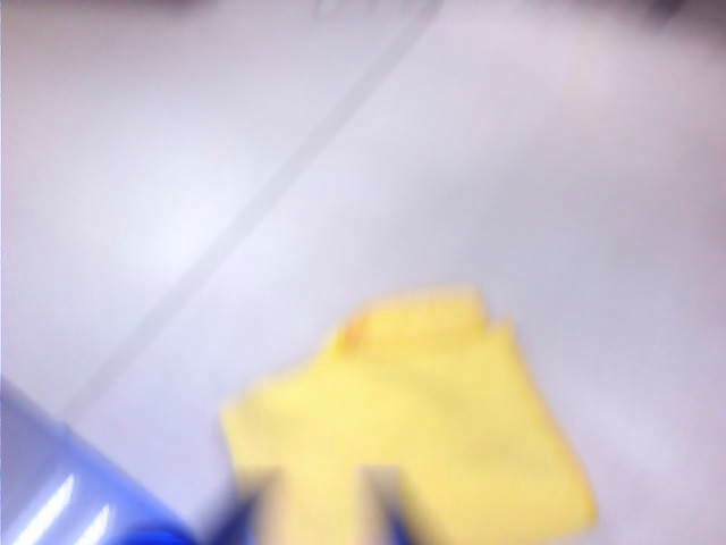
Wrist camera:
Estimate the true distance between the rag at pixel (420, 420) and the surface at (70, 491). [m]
Close to 0.207 m.
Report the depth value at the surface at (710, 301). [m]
Estimated at 0.336 m.
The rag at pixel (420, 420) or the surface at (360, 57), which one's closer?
The rag at pixel (420, 420), by the look of it.
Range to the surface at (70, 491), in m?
It's roughly 0.300 m from the lens.
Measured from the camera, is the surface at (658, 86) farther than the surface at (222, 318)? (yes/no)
Yes
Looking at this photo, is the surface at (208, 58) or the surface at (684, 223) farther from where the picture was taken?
I think the surface at (208, 58).
